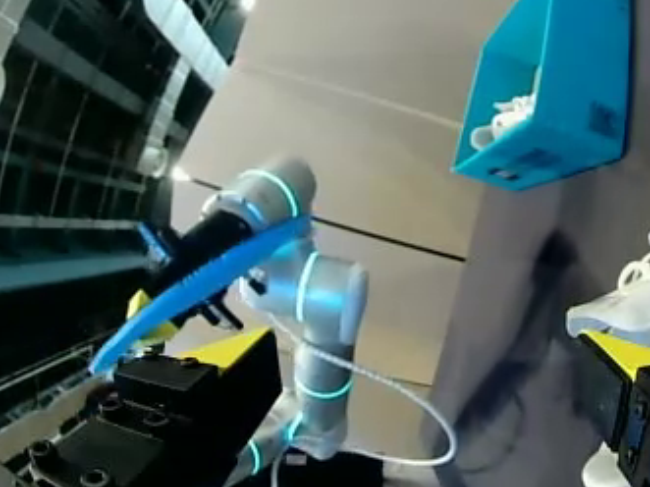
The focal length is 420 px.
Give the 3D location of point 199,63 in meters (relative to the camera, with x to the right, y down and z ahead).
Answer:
(-2.430, -3.095, 6.779)

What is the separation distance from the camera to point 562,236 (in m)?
0.54

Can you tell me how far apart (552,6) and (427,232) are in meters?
1.42

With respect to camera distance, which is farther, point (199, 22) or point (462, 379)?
point (199, 22)

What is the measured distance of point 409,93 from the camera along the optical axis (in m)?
1.88

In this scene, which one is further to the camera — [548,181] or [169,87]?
[169,87]

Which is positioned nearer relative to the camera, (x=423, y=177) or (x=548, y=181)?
(x=548, y=181)

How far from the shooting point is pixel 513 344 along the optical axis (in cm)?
62.2

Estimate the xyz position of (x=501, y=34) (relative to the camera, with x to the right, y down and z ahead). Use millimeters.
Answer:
(340, -418, 692)

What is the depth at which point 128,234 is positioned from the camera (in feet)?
25.05

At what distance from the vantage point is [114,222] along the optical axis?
7.16 meters

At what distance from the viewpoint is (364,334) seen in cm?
198.4

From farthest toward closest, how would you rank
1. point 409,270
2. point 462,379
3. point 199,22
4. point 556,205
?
point 199,22 → point 409,270 → point 462,379 → point 556,205

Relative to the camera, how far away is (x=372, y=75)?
187.9 cm

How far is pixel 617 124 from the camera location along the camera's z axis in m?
0.41

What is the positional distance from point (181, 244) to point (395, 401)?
1.94 meters

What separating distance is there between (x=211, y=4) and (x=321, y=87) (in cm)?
588.9

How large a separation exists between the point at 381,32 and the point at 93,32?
501.8cm

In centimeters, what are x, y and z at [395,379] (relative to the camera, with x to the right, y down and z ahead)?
(34.2, 72.9, 209.1)

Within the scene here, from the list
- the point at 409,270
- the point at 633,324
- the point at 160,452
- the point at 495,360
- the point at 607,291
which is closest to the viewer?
the point at 160,452

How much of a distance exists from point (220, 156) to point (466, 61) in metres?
1.26

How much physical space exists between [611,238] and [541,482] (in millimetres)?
333

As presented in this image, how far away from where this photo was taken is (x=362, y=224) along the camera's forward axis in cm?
180.4
